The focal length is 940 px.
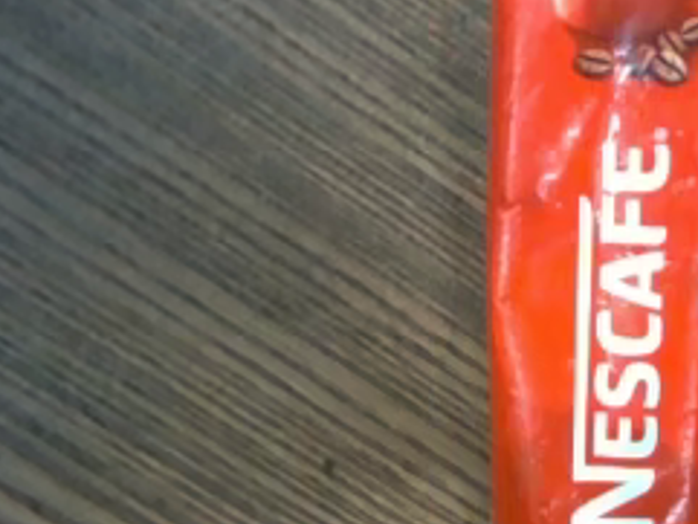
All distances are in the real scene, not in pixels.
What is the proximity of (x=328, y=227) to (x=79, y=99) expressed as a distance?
0.109 feet

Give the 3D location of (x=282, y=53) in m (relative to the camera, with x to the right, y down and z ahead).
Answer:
(-0.007, -0.025, 0.117)

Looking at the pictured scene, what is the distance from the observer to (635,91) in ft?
0.33

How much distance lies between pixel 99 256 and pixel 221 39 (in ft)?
0.10

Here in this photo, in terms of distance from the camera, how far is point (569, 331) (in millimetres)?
105

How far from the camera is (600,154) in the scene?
0.338 ft

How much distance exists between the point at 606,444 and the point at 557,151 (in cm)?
3.5

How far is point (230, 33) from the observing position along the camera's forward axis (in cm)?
11.7

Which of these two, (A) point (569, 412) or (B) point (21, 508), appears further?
(B) point (21, 508)

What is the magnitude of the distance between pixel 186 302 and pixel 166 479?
0.079 feet

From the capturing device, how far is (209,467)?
0.13 meters

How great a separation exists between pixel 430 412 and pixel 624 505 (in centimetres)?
2.8

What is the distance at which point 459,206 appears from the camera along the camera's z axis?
11.7cm

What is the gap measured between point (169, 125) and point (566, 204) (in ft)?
0.16

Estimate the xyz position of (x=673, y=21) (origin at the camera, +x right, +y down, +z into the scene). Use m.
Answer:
(0.036, -0.027, 0.100)

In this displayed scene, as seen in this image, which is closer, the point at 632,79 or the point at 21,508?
the point at 632,79

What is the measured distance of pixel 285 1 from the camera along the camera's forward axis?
116 millimetres

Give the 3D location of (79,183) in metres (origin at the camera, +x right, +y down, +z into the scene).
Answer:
(-0.032, -0.009, 0.123)

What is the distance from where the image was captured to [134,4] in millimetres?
118

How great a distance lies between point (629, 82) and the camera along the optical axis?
10.2cm
